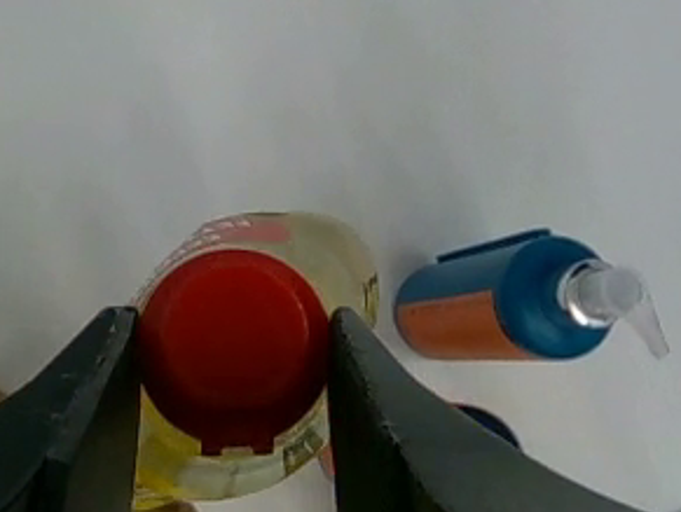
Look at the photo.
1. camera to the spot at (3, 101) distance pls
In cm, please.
48.3 centimetres
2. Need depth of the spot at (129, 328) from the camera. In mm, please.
132 millimetres
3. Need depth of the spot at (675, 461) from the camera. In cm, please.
58.4 centimetres
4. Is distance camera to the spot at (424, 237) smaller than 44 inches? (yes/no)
yes
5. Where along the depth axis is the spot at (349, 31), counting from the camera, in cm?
55.1 centimetres
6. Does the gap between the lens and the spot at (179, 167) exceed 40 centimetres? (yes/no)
yes
